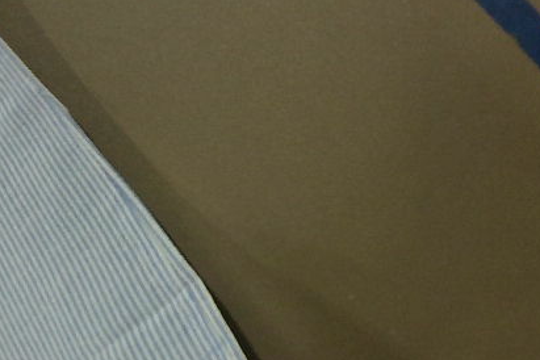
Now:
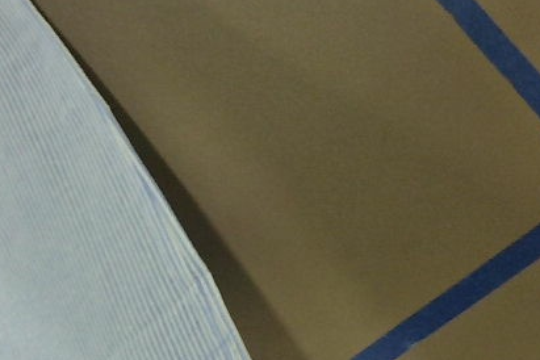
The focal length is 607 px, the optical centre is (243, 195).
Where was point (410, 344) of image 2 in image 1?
out of view
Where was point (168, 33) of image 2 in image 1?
[142, 61]
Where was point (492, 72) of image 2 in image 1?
out of view
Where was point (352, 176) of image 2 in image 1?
[381, 249]
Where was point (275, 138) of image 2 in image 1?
[276, 197]
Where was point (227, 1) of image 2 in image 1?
[218, 22]
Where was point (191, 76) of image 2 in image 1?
[169, 116]
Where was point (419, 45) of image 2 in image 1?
[470, 76]
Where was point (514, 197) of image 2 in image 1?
out of view
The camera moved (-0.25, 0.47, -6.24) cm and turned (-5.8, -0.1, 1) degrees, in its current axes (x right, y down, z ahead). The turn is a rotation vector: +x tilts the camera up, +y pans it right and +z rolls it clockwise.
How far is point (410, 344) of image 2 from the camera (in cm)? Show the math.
In image 1: out of view, so can't triangulate
Depth by eye ≈ 23.8 cm
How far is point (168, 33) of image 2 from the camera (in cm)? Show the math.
In image 1: (142, 61)
Lens distortion: small
With the camera's turn undone = (142, 61) rotated by (5.8, 0.1, -1) degrees = (137, -3)
Parallax in y = -3 - 33 = -36 px
Pixels from centre = -3 - 195 = -198 px
Depth = (focal length * move down - pixels from centre * move ahead) / parallax = (607 * 0.47 - (-198) * (-6.24)) / (-36) = (285.29 - 1235.52) / (-36) = -950.23 / (-36) = 26.4 cm
